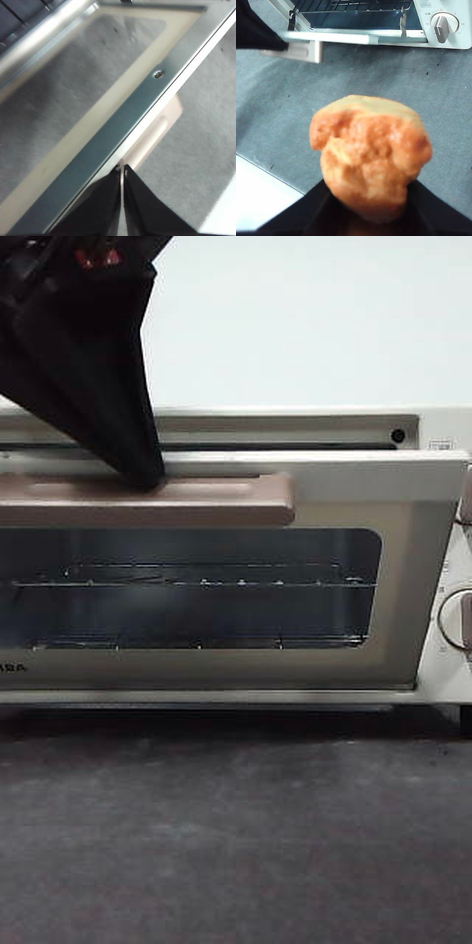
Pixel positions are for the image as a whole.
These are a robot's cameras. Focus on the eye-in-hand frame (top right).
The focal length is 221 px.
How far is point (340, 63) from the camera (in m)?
0.46
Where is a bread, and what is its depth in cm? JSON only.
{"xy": [371, 153], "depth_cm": 7.8}
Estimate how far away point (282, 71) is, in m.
0.54
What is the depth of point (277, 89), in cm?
51.9
